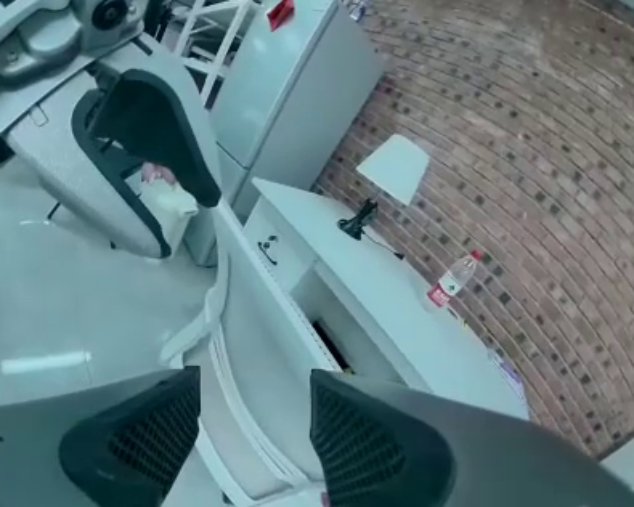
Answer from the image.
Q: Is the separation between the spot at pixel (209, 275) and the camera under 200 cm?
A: Yes.
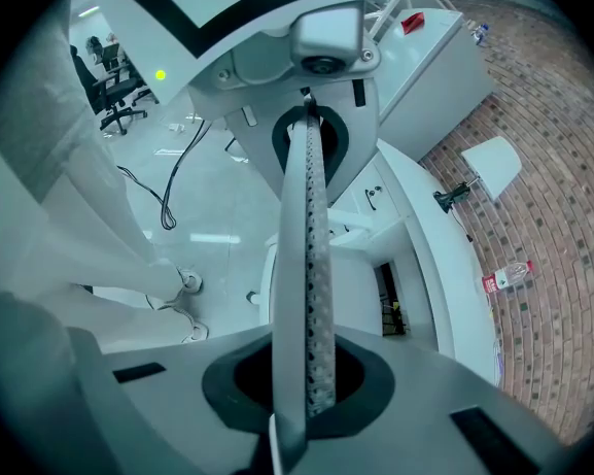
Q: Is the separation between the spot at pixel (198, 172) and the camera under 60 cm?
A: No.
